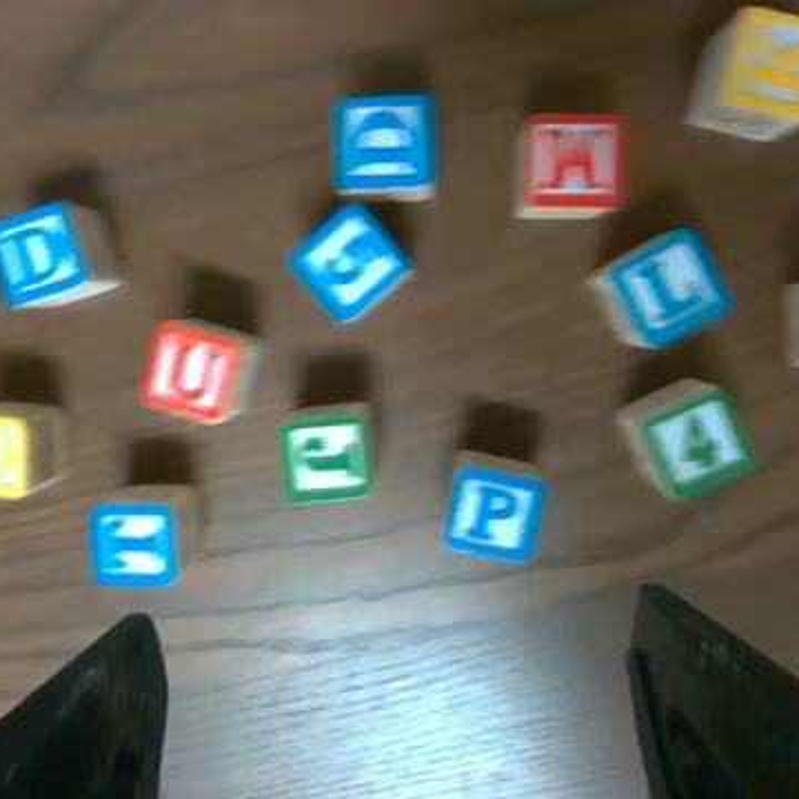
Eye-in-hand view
Q: If this photo were mirrored left-to-right, would the yellow-faced cube at (5, 440) appear on the right or left of the blue cube at (385, 125)?
A: left B: right
A: B
Q: From the camera's viewpoint, would 'go left of the yellow-faced cube at (5, 440)' be a good hint for finding the blue cube at (385, 125)?
A: no B: yes
A: A
